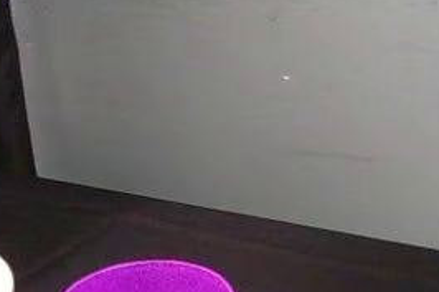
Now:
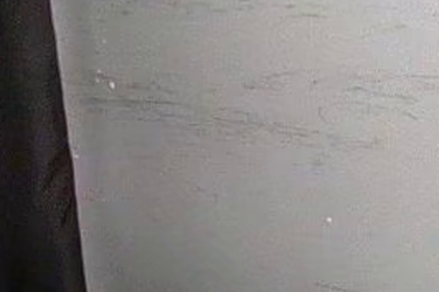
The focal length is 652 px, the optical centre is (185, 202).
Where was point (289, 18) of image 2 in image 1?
out of view
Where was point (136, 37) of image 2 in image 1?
out of view
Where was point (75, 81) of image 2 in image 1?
out of view
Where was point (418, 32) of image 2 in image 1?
out of view
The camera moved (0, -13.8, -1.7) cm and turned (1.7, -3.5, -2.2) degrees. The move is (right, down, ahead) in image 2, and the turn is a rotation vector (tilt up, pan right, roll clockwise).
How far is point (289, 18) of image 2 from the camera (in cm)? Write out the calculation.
Same point in image 1: out of view, so can't triangulate
Depth ~ 72.4 cm
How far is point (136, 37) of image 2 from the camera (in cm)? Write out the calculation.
Same point in image 1: out of view, so can't triangulate
Depth ~ 85.2 cm
